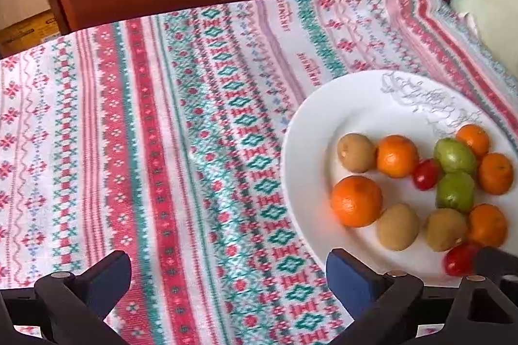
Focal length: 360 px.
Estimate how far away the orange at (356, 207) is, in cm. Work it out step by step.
True size: about 3.1 cm
Edge pixels: (356, 175), (356, 227)
Apparent size = 227 - 175 = 52 px
Depth = focal length * true size / apparent size = 360 * 3.1 / 52 = 21.5 cm
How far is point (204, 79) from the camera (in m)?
0.292
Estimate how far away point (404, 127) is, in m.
0.259
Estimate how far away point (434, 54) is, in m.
0.312
